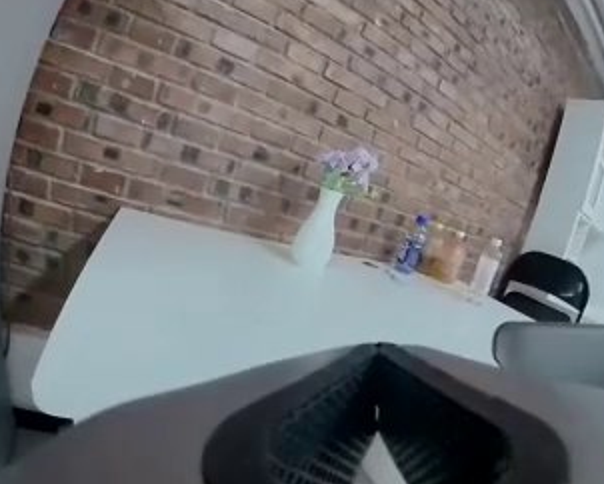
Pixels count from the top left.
how far away is pixel (121,89) from the camera in this shot
In millimetres, please. Digits only. Answer: 624
Tell me the distance from the viewpoint to the desk seen at (197,301). In millimetres, please. Digits only. Answer: 470
Who's closer to the camera, pixel (465,57) or pixel (227,373)? Answer: pixel (227,373)
Give me the depth of pixel (481,283). In millimetres, please. Digits only. Answer: 840
Could you tell me how far apart the desk seen at (197,301) and pixel (121,89) really are, in millimetres? Digits only. Answer: 528
How far does the camera sit from pixel (417,245), in millimetres? Digits only. Answer: 980
I'd like the distance from the camera to pixel (435,31). In millimetres, please. Digits only. Answer: 829
